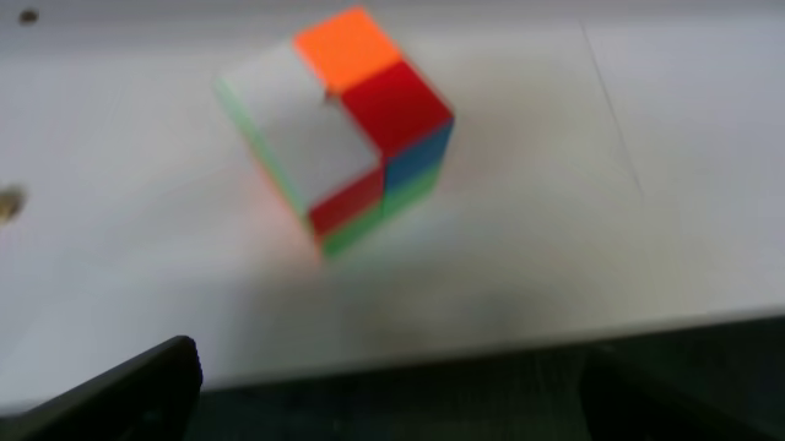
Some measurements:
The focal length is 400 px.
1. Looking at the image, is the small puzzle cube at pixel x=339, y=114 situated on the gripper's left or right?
left
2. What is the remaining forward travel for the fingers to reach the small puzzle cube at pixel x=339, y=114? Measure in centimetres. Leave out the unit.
6.8
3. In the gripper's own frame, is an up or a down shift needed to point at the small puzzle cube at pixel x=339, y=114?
up
